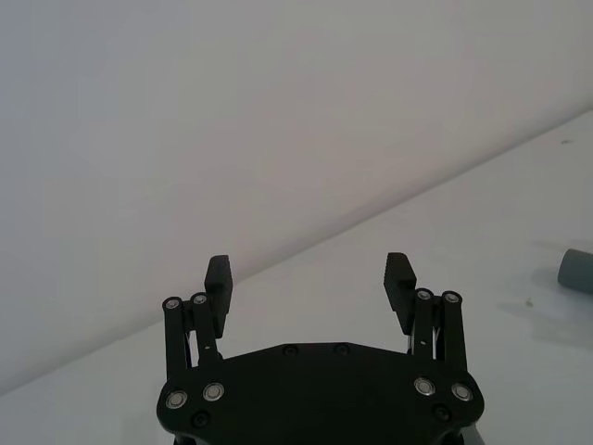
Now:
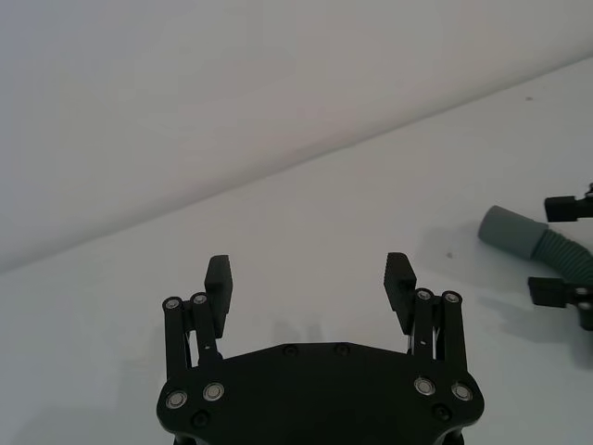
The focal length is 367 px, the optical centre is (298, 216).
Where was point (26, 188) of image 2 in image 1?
[88, 271]
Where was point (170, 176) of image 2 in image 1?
[221, 247]
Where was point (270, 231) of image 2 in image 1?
[329, 293]
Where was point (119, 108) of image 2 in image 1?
[174, 187]
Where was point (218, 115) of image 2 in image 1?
[265, 184]
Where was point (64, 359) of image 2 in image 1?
out of view
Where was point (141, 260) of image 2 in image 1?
hidden
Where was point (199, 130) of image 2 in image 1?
[248, 200]
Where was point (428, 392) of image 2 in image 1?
on the gripper
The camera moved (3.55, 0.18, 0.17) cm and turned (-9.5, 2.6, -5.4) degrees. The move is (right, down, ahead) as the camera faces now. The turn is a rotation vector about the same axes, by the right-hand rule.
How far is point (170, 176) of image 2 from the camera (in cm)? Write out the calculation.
Match in image 1: (221, 247)
Lens distortion: small
Without the rotation = (221, 247) rotated by (9.5, -2.6, 5.4) degrees = (204, 178)
Parallax in x = 204 - 170 = 34 px
Pixels from centre = 204 - 298 = -94 px
Depth = (focal length × move right - pixels from centre × move ahead) / parallax = (367 × 3.55 - (-94) × 0.17) / 34 = (1302.85 - (-15.98)) / 34 = 1318.83 / 34 = 38.8 cm
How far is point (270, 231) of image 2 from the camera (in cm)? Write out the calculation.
Match in image 1: (329, 293)
Lens distortion: small
Without the rotation = (329, 293) rotated by (9.5, -2.6, 5.4) degrees = (307, 233)
Parallax in x = 307 - 270 = 37 px
Pixels from centre = 307 - 298 = 9 px
Depth = (focal length × move right - pixels from centre × move ahead) / parallax = (367 × 3.55 - 9 × 0.17) / 37 = (1302.85 - 1.53) / 37 = 1301.32 / 37 = 35.2 cm
